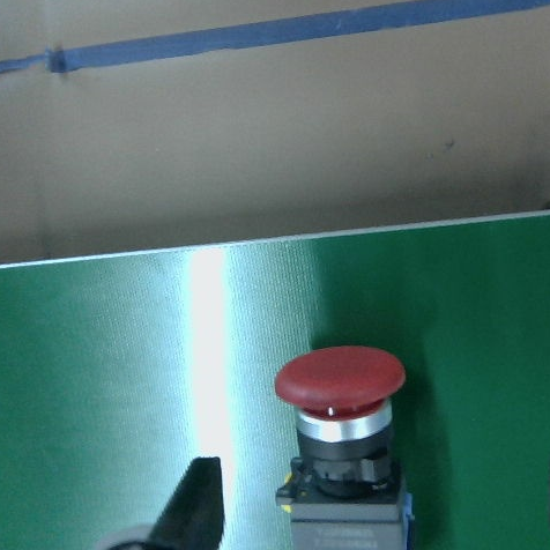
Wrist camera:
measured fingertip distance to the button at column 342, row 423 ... 1.8 centimeters.
